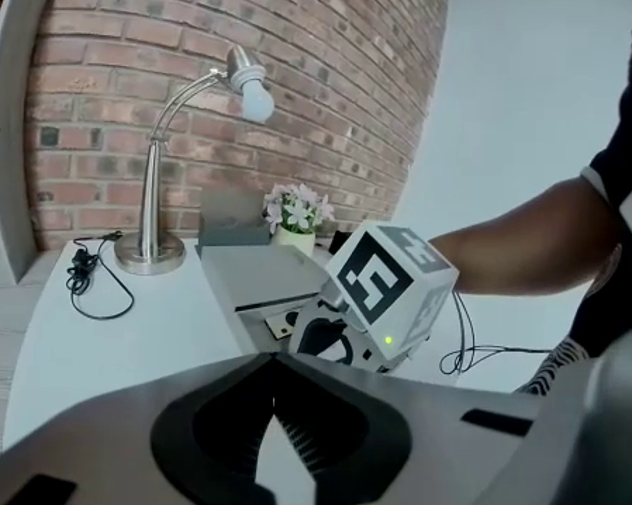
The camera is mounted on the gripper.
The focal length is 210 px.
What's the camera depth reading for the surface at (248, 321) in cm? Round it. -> about 31 cm
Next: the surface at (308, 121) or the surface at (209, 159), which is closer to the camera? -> the surface at (209, 159)
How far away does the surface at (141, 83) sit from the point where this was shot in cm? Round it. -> about 26 cm
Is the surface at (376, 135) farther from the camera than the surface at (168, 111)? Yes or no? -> yes
